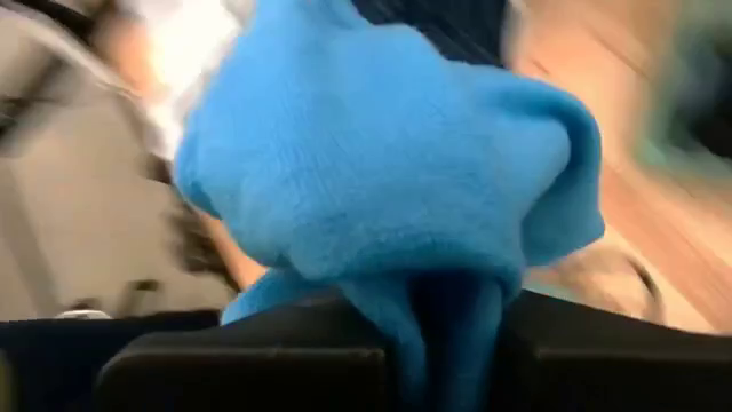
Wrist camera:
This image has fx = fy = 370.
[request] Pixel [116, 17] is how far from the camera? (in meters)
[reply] 0.601 meters
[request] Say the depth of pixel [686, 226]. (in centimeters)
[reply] 32.5 centimeters
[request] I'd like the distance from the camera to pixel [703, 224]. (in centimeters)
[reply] 32.1 centimeters
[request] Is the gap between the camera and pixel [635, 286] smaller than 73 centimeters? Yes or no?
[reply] yes
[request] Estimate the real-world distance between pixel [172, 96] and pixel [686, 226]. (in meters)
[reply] 0.642 meters
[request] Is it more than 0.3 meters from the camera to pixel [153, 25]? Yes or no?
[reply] yes
